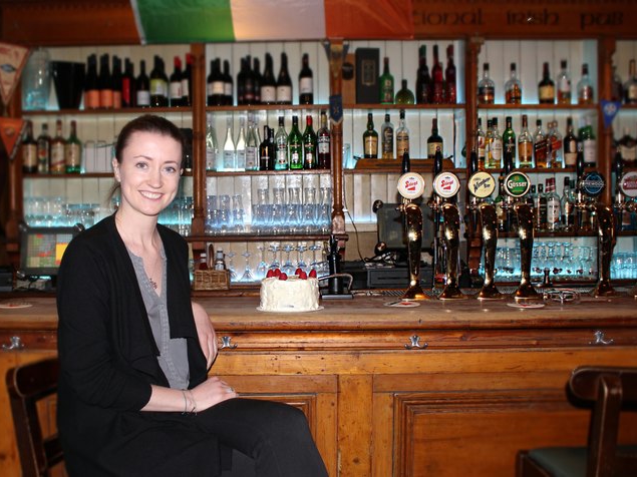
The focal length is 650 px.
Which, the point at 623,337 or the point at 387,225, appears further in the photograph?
the point at 387,225

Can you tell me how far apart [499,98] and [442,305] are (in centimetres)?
269

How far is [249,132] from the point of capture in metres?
4.44

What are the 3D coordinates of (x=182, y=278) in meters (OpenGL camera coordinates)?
(-0.36, -0.11, -1.74)

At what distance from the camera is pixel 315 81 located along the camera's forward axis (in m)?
4.48

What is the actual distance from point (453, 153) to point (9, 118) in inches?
114

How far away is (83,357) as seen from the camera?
1407mm

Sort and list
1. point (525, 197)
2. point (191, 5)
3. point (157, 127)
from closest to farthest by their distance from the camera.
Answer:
1. point (157, 127)
2. point (525, 197)
3. point (191, 5)

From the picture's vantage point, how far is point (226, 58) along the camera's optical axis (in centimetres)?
450

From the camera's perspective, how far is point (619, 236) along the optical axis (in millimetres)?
4435

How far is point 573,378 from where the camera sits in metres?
1.25

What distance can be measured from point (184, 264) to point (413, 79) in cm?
313

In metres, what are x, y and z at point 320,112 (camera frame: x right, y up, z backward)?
(0.01, 0.84, -4.34)

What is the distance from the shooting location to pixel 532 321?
6.59ft

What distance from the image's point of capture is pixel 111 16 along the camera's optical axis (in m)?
4.21

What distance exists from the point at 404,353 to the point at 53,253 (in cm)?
302

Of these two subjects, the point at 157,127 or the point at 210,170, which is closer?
the point at 157,127

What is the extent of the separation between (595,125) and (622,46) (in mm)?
672

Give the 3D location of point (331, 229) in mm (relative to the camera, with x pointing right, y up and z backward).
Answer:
(84, 55, -4231)

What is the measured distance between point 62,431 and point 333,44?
10.6ft

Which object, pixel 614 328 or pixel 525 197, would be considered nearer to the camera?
pixel 614 328

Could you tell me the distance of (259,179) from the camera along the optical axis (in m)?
4.51

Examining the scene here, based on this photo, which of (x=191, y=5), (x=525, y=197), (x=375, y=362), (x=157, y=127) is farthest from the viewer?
(x=191, y=5)
